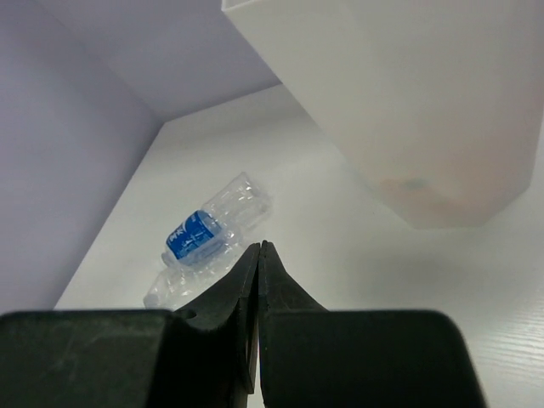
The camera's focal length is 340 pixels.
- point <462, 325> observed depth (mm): 293
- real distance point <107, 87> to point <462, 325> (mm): 925
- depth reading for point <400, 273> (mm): 350
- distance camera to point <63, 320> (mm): 33
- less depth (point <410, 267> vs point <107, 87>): point <410, 267>
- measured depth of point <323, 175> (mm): 494
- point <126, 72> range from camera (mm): 860
